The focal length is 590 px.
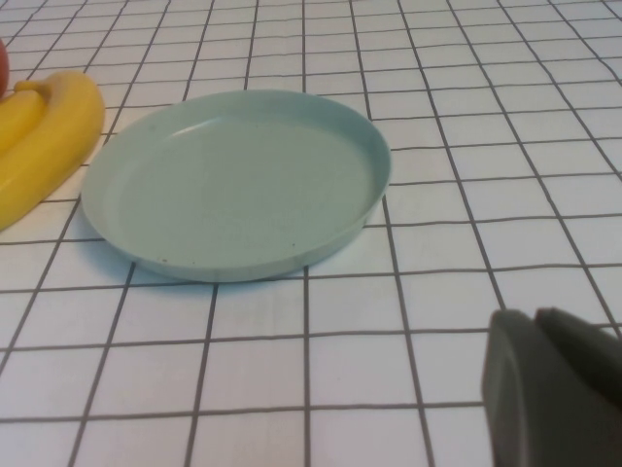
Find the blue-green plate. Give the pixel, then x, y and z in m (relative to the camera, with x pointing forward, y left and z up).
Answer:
(234, 179), at (0.404, 0.051, 0.046)

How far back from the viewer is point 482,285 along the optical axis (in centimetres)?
32.0

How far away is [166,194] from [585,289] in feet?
0.855

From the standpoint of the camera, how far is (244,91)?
1.506 feet

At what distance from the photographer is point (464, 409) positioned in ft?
0.858

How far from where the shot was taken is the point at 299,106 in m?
0.456

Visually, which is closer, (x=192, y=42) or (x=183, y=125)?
(x=183, y=125)

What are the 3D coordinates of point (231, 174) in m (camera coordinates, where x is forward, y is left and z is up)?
(0.408, 0.054, 0.050)

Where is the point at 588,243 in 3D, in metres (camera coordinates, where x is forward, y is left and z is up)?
(0.343, -0.161, 0.001)

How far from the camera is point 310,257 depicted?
32.8cm

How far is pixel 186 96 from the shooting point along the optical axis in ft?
1.691

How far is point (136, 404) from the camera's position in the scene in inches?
10.70

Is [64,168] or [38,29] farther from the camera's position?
[38,29]

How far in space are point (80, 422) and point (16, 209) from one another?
0.539 feet

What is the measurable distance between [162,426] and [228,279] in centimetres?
8.8

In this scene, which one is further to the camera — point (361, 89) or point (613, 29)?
point (613, 29)

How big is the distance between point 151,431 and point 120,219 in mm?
158

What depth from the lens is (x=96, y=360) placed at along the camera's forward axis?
293mm
